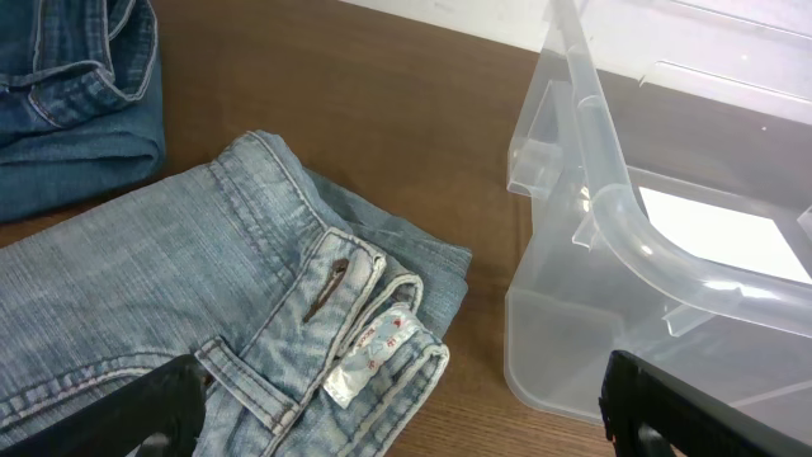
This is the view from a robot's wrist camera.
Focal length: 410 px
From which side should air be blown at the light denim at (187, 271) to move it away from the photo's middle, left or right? right
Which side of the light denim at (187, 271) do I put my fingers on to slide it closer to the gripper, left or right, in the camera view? left
